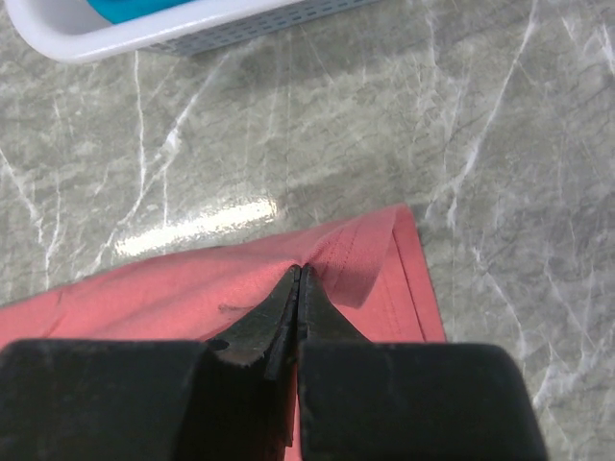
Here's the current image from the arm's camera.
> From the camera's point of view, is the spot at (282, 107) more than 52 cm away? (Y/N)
N
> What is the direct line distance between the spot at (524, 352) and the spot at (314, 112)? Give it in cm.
about 23 cm
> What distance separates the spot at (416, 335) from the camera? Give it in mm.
about 271 mm
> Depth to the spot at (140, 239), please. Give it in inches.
about 12 in
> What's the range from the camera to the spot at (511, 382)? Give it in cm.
about 3 cm
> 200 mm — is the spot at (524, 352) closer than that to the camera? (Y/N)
N
